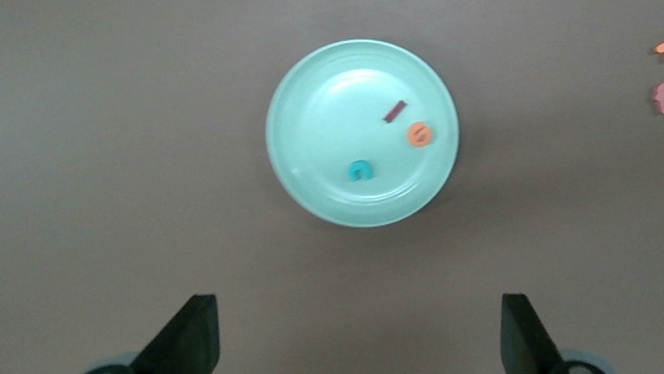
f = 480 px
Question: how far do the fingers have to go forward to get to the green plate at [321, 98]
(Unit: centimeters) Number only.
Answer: 35.4

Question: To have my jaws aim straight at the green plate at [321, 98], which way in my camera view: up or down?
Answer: up

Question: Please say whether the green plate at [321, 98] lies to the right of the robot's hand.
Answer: No.

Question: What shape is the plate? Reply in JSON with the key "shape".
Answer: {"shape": "round"}

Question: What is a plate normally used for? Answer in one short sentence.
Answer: It is normally used for holding or serving food.

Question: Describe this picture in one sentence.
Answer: Seen from above, a pale turquoise plate holding three small coloured pieces sits on a plain grey-brown surface, with two dark gripper fingers at the bottom and small orange and pink pieces at the right edge.

